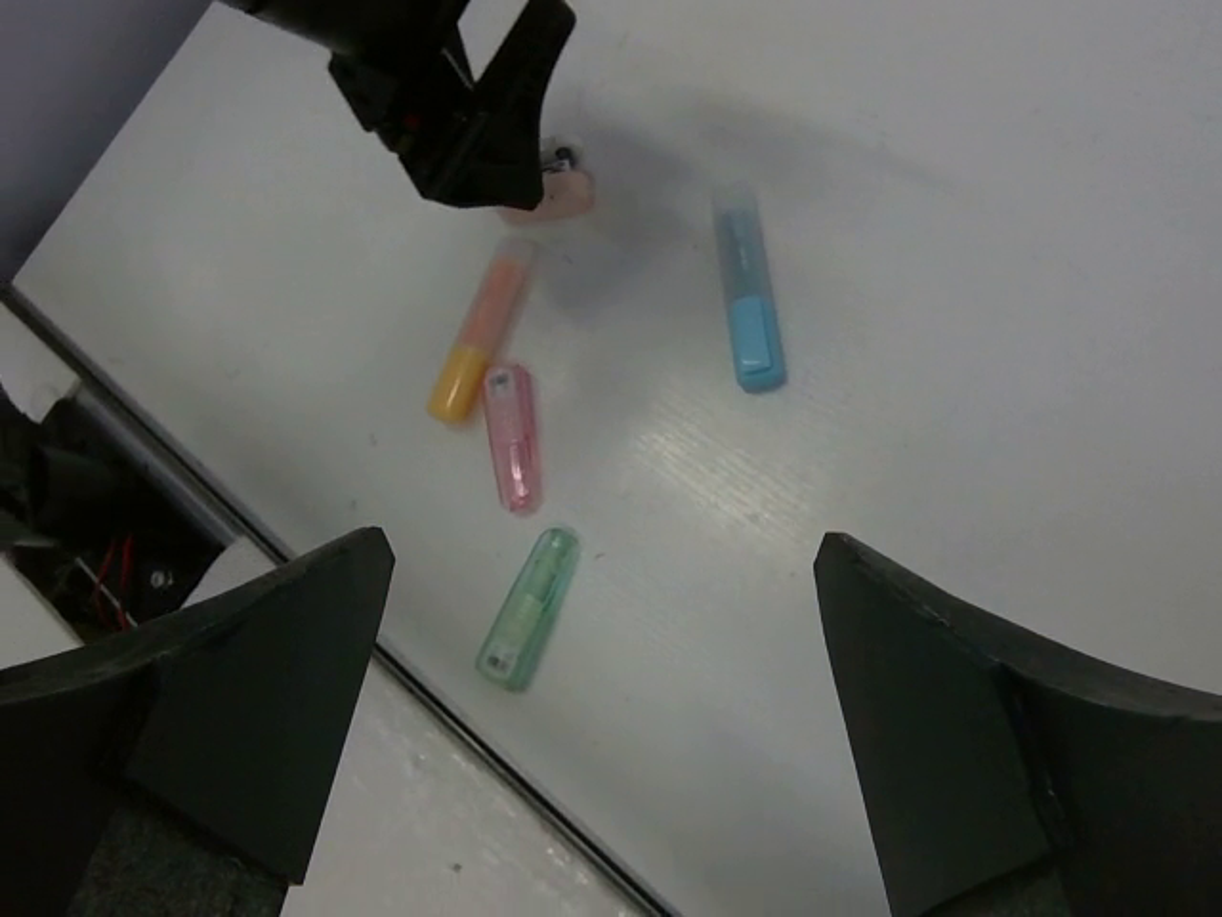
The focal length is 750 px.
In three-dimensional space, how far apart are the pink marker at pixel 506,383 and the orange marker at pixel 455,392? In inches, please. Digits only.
1.2
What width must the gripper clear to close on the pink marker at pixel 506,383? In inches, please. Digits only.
1.0
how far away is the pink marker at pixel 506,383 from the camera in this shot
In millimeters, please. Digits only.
419
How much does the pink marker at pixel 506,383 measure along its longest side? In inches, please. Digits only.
3.3
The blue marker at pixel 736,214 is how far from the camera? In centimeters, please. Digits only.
40.5
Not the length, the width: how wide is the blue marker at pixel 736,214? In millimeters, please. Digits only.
25
